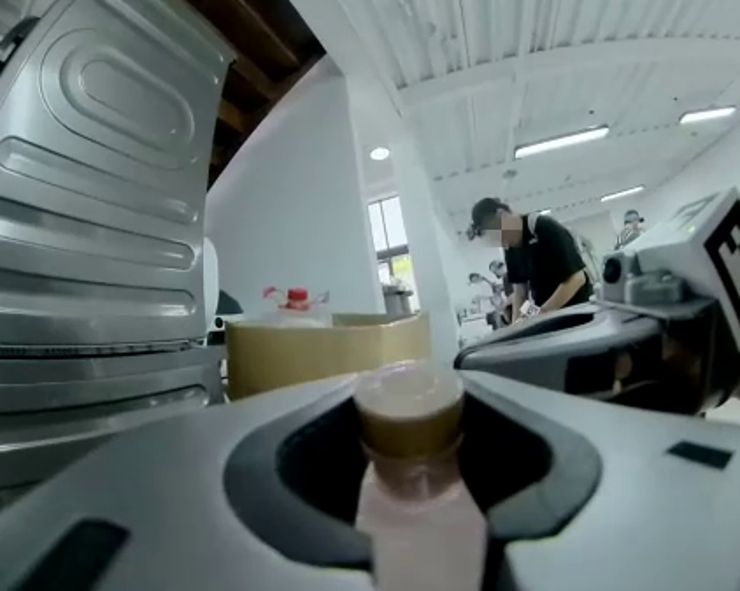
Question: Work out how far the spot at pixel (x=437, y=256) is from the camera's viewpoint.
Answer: Approximately 195.0 cm.

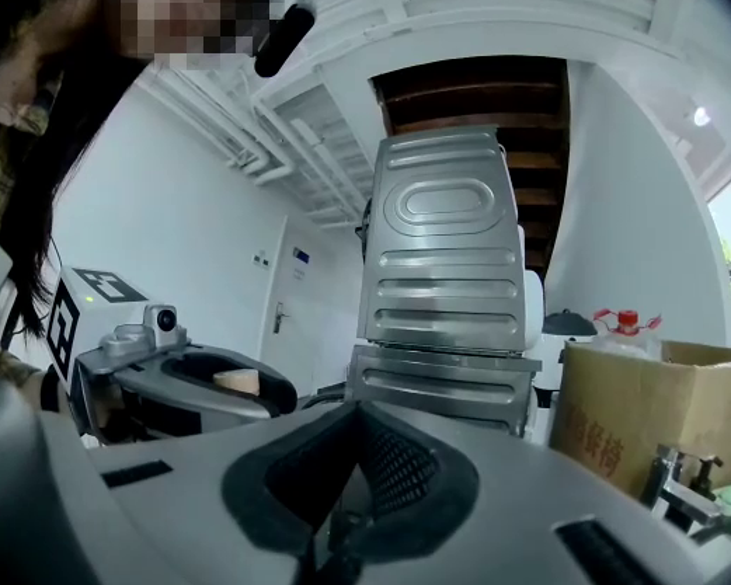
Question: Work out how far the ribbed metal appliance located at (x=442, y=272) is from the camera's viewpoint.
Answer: Approximately 56.9 cm.

